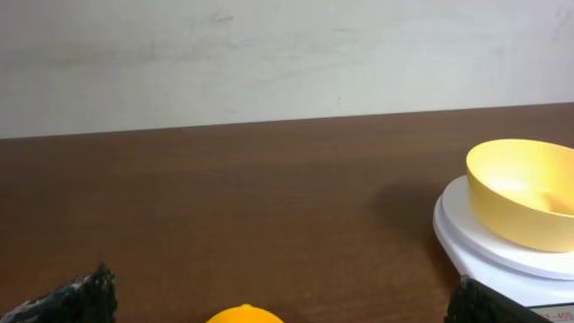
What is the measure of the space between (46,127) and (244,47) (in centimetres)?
36.4

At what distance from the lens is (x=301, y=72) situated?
589mm

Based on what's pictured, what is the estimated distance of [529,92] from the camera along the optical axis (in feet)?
2.07

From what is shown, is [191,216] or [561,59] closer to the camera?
[191,216]

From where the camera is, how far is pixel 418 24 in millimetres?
564

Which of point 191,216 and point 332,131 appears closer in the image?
point 191,216

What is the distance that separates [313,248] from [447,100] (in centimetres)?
42.3

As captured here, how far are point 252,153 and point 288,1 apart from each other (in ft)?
0.76

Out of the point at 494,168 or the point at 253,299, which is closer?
the point at 253,299

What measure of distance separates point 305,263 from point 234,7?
15.50 inches

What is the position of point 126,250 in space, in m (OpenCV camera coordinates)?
(-0.161, 0.089, 0.359)

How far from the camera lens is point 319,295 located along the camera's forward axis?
29.9 cm

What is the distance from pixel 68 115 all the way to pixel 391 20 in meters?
0.55

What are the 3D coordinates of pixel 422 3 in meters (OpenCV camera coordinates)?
(0.207, -0.240, 0.550)

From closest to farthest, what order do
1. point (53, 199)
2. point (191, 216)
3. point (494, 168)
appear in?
point (494, 168)
point (191, 216)
point (53, 199)

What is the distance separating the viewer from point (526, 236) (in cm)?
27.1

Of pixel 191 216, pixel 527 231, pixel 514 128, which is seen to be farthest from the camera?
pixel 514 128

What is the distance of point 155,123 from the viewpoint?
616 mm

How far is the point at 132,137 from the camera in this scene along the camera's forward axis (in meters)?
0.59

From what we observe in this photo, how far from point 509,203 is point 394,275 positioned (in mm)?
111

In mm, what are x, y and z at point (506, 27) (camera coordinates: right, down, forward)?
(352, -215, 574)

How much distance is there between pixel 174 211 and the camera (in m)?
0.41

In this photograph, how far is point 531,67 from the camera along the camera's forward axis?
0.61 m
